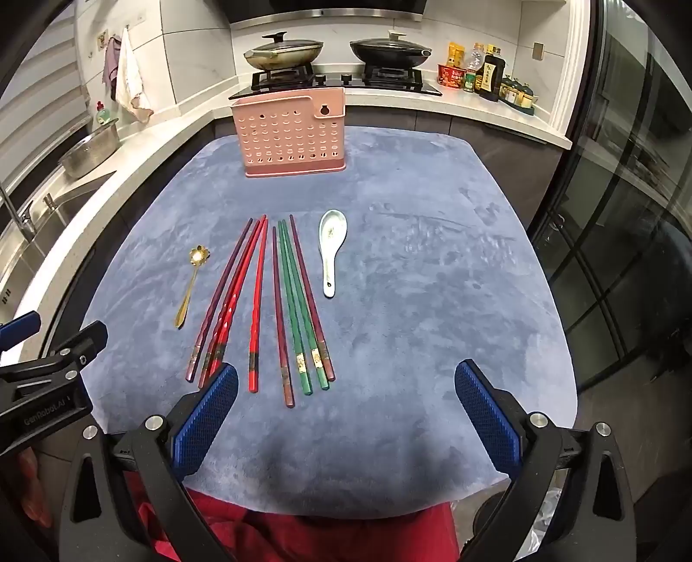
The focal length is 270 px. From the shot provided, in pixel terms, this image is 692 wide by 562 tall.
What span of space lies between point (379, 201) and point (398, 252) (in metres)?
0.107

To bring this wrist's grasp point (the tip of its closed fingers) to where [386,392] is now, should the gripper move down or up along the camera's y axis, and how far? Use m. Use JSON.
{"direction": "down", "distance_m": 0.055}

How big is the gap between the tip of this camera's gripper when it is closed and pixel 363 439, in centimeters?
11.5

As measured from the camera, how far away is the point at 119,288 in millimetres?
297

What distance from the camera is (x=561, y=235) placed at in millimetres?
869

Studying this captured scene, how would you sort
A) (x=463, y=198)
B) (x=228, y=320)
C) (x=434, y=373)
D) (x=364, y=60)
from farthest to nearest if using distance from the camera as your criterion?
(x=364, y=60)
(x=463, y=198)
(x=228, y=320)
(x=434, y=373)

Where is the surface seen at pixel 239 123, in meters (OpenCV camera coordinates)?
(-0.178, -0.276, 0.354)

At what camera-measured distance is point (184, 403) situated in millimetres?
76

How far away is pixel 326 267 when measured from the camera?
0.999ft

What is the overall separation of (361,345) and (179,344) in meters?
0.201

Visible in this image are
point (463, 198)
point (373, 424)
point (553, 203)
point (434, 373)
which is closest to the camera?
point (373, 424)

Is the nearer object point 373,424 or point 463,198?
point 373,424

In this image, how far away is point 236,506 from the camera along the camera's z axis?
16.0 cm

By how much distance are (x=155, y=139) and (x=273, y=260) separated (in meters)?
0.637

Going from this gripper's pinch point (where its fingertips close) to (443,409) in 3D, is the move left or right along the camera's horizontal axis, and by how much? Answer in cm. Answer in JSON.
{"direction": "right", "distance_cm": 8.5}

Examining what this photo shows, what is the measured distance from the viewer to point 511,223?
36.8cm

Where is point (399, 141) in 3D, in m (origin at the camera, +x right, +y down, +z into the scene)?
(0.115, -0.333, 0.526)

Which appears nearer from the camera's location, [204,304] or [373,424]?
[373,424]

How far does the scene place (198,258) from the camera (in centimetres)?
31.4

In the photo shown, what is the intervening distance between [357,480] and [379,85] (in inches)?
40.58

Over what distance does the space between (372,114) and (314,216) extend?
58.1 centimetres

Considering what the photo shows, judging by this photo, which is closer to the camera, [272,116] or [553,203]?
[272,116]

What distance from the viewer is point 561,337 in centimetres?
24.9

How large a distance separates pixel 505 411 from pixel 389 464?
156 mm

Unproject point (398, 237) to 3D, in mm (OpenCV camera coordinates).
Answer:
(66, -69, 341)

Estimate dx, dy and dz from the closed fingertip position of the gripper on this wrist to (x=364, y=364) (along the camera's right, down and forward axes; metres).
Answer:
(0.014, 0.032, 0.114)

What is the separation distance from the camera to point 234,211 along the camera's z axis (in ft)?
1.249
